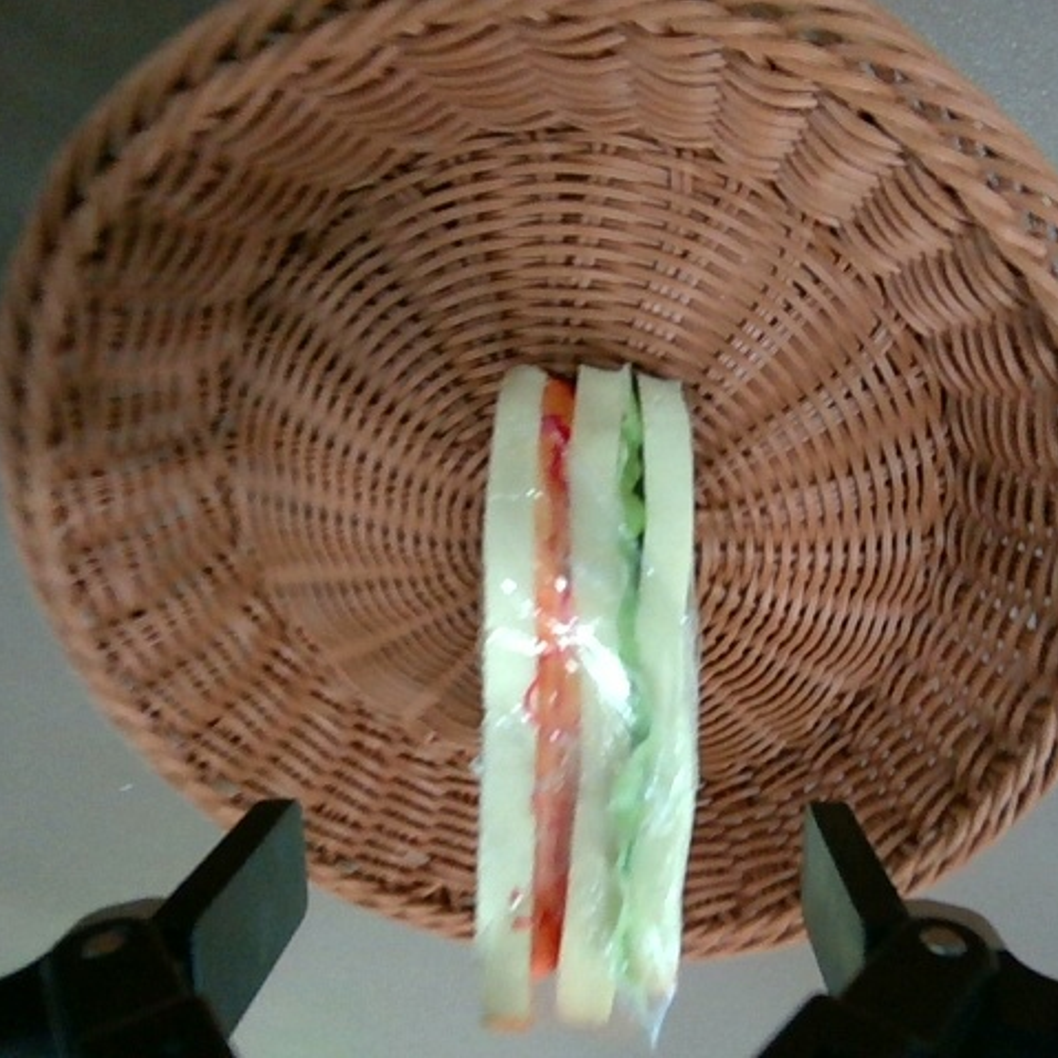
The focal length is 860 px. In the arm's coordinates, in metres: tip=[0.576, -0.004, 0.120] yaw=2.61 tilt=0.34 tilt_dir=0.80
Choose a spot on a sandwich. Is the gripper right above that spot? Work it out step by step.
Sandwich: at (579, 705)
Spot straight below the gripper: (582, 699)
Error right in the picture ≈ 0.000 m
Error up in the picture ≈ -0.002 m
Picture right, in the arm's axes = (cos(yaw), sin(yaw)) = (cos(2.61), sin(2.61)) = (-0.862, 0.507)
Picture up, in the arm's axes = (-sin(yaw), cos(yaw)) = (-0.507, -0.862)
Move = error right * picture right + error up * picture up = 0.000 * (-0.862, 0.507) + (-0.002) * (-0.507, -0.862) = (0.001, 0.002) m
Goal = tip + move = (0.576, -0.004) + (0.001, 0.002) = (0.577, -0.002) m
Length of the move = sqrt(0.001^2 + 0.002^2) = 0.002 m
Lined up (within 0.02 m)? 0.002 < 0.02, so yes
